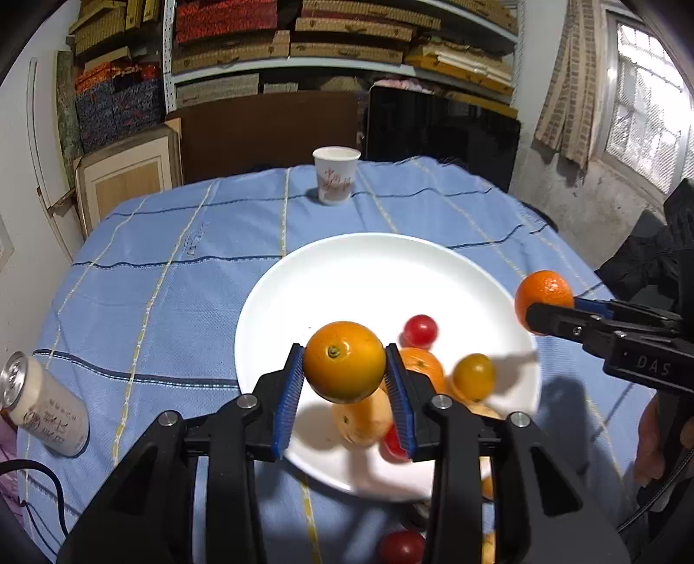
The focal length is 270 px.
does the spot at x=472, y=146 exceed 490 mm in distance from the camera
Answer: Yep.
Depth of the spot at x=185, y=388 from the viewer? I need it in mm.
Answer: Around 182 mm.
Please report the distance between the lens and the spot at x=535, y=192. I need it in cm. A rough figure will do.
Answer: Around 127 cm.
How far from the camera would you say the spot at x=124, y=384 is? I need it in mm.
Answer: Around 170 mm.
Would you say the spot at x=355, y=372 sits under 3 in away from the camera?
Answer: Nope.
